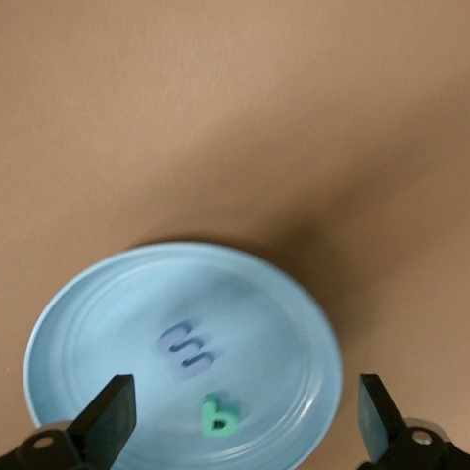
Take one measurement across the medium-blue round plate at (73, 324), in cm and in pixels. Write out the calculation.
Actual span ≈ 18.9 cm
Edge pixels: (25, 356), (340, 356)
Apparent span = 340 - 25 = 315 px
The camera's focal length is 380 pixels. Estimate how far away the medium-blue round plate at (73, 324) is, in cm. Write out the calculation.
Depth = focal length * actual span / apparent span = 380 * 18.9 / 315 = 22.8 cm
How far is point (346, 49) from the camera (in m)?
0.214
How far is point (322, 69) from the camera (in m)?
0.216
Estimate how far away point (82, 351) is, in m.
0.245
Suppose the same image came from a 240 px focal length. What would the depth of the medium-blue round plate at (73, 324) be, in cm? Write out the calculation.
Depth = focal length * actual span / apparent span = 240 * 18.9 / 315 = 14.4 cm
